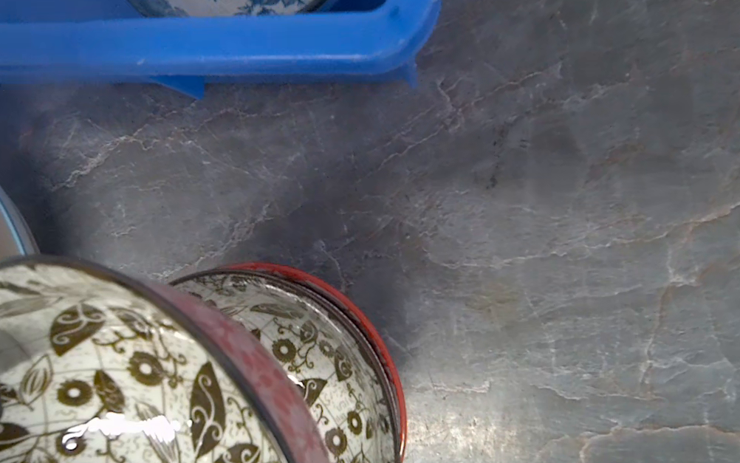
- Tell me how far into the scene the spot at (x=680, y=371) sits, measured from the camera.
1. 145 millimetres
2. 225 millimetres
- 2. 225 millimetres
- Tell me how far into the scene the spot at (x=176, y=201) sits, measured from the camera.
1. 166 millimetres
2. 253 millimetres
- 2. 253 millimetres
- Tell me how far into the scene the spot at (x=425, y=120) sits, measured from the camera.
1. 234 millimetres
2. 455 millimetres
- 1. 234 millimetres
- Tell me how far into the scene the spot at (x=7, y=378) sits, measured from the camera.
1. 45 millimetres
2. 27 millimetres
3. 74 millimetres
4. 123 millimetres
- 4. 123 millimetres
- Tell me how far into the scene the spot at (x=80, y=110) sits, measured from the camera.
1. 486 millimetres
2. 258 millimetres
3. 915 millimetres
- 2. 258 millimetres
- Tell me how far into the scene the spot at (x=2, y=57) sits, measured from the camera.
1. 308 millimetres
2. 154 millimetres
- 2. 154 millimetres
